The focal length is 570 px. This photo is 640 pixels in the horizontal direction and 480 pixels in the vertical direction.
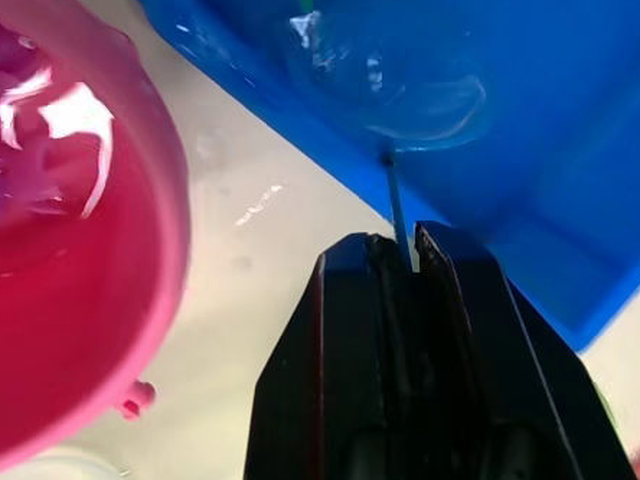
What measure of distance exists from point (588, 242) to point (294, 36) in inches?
5.34

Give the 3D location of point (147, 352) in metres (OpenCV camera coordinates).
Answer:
(-0.038, 0.025, 0.127)

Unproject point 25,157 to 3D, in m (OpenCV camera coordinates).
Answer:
(-0.081, -0.023, 0.160)

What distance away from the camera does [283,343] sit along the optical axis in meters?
0.07

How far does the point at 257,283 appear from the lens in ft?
0.74

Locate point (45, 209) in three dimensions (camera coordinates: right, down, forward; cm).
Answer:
(-7.9, -0.9, 16.8)

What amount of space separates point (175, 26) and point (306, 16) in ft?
0.15

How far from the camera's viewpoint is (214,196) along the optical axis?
0.660 ft

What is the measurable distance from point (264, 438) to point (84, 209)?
0.427ft

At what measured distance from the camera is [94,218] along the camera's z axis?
0.17 meters

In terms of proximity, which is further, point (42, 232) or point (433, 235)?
point (42, 232)

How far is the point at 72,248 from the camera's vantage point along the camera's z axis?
0.17 meters

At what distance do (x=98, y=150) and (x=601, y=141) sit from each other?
0.19 metres

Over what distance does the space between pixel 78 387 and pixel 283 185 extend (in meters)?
0.10

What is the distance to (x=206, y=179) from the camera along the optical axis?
0.20 m

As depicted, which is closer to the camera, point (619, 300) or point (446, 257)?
point (446, 257)

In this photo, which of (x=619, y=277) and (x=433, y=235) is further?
(x=619, y=277)

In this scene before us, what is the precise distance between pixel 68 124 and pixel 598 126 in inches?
7.86

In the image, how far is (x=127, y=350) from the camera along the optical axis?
0.420ft

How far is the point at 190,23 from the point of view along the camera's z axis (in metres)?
0.13

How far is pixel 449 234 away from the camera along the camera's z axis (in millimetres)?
83
